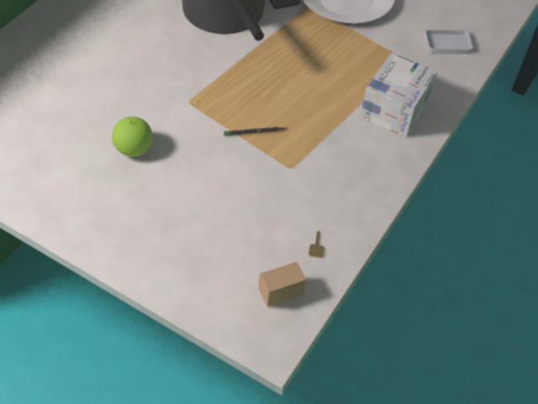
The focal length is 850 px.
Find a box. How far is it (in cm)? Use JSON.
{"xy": [398, 94], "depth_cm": 173.8}
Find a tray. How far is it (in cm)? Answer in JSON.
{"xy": [448, 41], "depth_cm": 197.5}
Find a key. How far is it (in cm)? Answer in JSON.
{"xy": [316, 248], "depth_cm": 159.3}
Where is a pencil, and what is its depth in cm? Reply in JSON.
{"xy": [253, 130], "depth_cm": 175.8}
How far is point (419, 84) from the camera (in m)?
1.760
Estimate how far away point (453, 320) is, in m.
2.349
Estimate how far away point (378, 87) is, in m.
1.746
